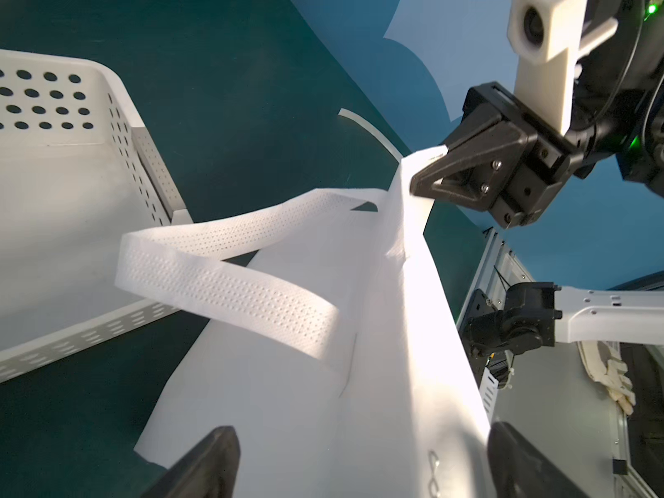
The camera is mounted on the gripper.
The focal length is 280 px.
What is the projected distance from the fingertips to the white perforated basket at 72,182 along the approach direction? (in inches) 8.2 in
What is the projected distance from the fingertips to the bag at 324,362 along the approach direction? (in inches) 1.2 in
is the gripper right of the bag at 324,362 yes
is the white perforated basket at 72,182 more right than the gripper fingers no
